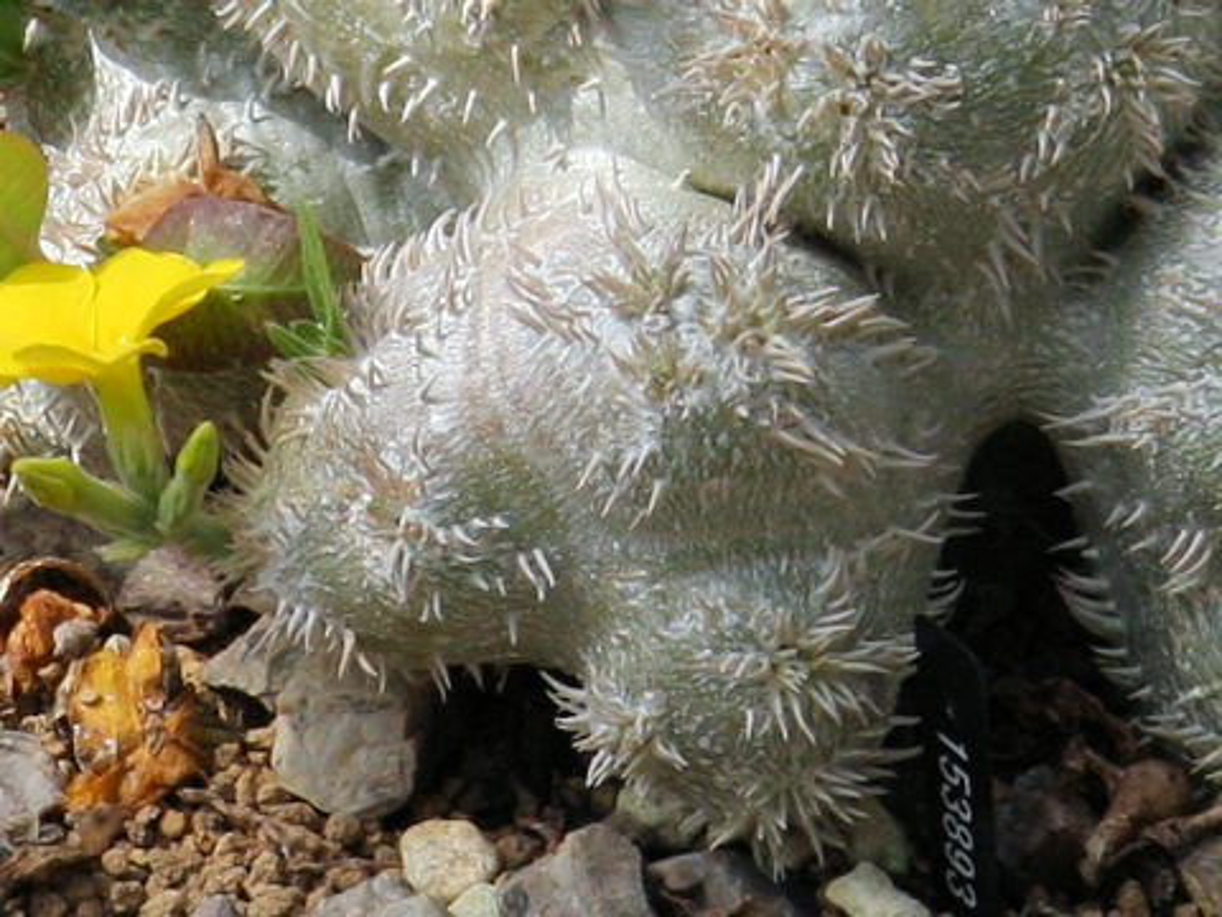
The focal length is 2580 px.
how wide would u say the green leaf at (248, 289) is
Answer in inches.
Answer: 1.1 in
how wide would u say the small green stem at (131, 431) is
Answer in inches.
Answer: 0.3 in
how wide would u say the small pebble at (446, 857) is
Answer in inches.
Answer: 0.6 in
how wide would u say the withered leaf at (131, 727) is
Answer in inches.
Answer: 0.8 in
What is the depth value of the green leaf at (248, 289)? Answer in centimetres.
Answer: 40.6 cm
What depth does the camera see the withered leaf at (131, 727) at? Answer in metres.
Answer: 0.428 m
